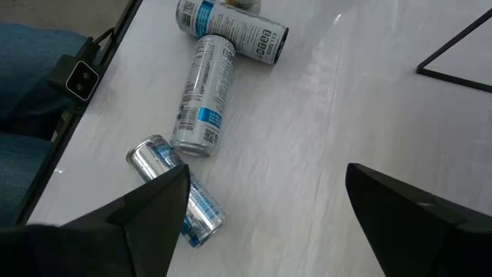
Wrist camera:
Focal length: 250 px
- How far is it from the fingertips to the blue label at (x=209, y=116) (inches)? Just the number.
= 8.1
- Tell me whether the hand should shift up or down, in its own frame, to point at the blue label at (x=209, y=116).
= down
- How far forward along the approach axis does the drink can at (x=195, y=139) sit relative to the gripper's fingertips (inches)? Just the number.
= 7.0
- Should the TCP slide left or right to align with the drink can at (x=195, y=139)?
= left
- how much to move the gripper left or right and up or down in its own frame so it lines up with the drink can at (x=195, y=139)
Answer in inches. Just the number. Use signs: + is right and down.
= (-2.6, 1.9)
